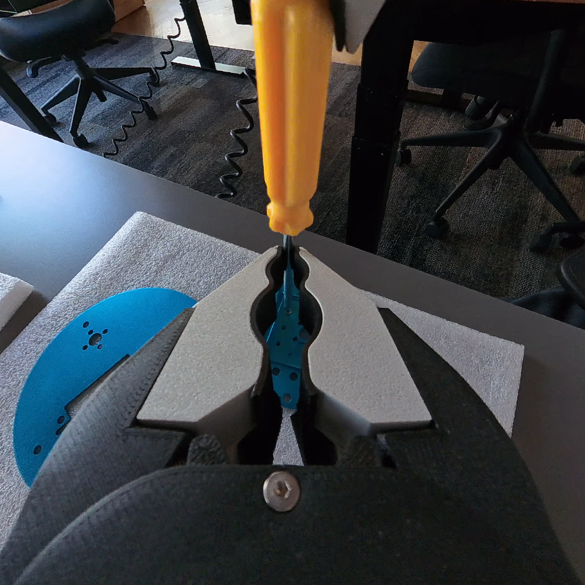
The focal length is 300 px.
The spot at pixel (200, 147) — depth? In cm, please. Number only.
143.9

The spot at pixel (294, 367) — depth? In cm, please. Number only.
16.4

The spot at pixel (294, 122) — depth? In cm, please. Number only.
7.7

